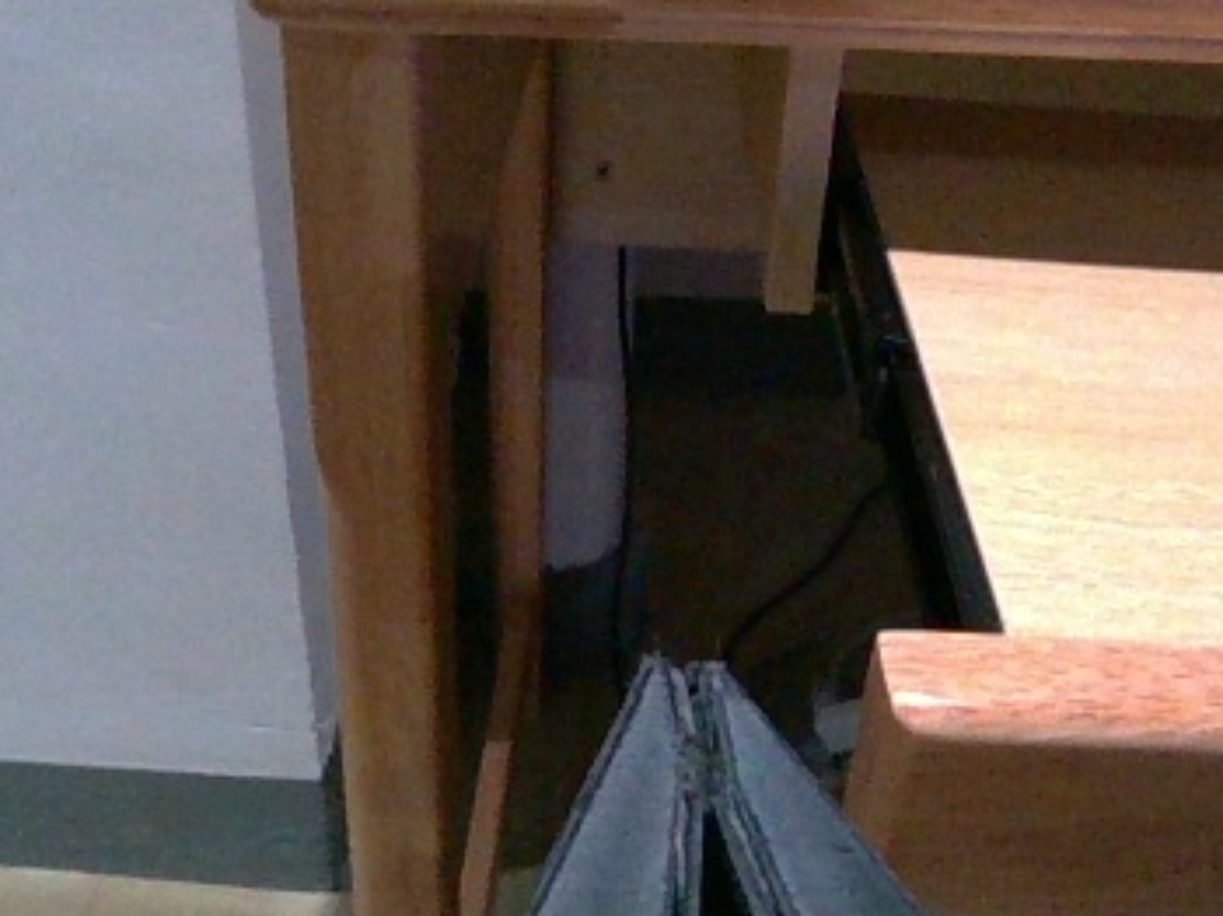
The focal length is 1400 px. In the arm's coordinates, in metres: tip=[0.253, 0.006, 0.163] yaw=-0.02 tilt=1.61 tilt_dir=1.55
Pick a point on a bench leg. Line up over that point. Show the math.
Bench leg: pixel (375, 540)
Where the gripper would land: below the image
Gap right in the image ≈ -0.060 m
Gap up in the image ≈ 0.294 m
Image right, in the arm's axes = (cos(yaw), sin(yaw)) = (cos(-0.02), sin(-0.02)) = (1.000, -0.020)
Image up, in the arm's axes = (-sin(yaw), cos(yaw)) = (0.020, 1.000)
Move = gap right × image right + gap up × image up = -0.060 × (1.000, -0.020) + 0.294 × (0.020, 1.000) = (-0.054, 0.295) m
New position = tip + move = (0.253, 0.006) + (-0.054, 0.295) = (0.199, 0.301) m
Length of the move = √((-0.054)² + 0.295²) = 0.300 m
Already lined up (within 0.02 m)? 0.300 ≥ 0.02, so no
